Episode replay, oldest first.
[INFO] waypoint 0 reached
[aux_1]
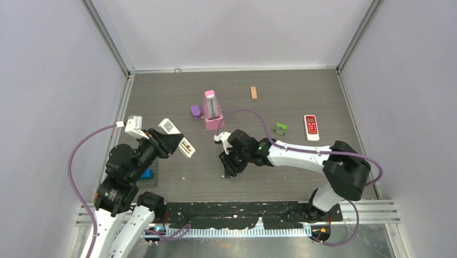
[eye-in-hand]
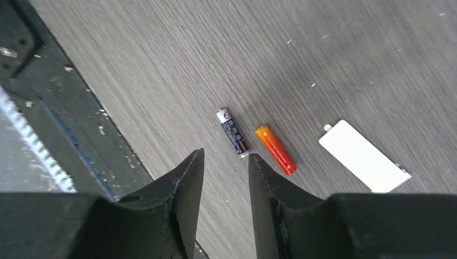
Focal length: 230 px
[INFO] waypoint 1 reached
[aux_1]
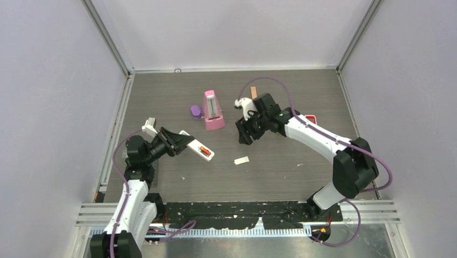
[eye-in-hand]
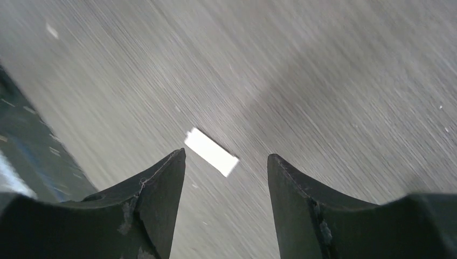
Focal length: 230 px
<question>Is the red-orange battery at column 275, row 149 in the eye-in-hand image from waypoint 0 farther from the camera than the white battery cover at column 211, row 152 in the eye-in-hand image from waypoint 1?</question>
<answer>No</answer>
